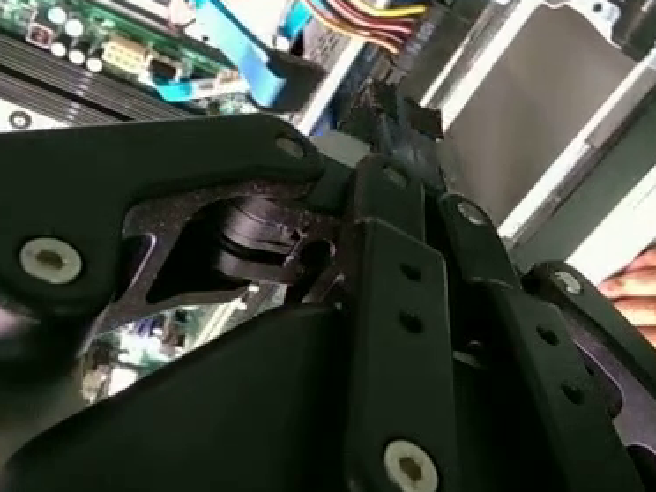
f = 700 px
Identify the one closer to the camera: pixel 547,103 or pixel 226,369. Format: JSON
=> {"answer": "pixel 226,369"}
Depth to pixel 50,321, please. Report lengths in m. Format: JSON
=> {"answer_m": 0.067}
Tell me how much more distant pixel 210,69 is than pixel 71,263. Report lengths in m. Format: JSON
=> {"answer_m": 0.293}
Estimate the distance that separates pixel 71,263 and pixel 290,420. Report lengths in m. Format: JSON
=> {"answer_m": 0.028}
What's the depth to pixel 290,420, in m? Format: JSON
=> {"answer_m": 0.075}
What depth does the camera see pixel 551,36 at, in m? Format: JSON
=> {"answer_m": 0.298}
